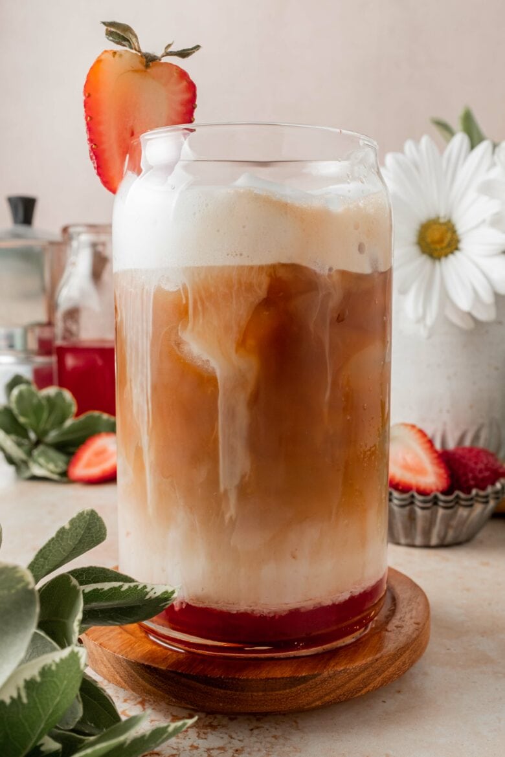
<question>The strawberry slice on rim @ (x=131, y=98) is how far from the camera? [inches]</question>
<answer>It's 13.0 in away.</answer>
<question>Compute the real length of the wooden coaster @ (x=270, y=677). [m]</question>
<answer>It comes to about 0.084 m.</answer>
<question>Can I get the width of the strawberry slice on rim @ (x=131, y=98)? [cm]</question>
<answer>Roughly 3.2 cm.</answer>
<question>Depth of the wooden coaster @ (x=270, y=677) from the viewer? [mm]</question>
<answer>Depth: 299 mm.</answer>
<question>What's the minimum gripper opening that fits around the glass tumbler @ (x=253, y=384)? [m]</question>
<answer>My estimate is 0.070 m.</answer>
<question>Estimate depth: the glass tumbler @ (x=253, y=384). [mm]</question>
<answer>Estimated at 306 mm.</answer>
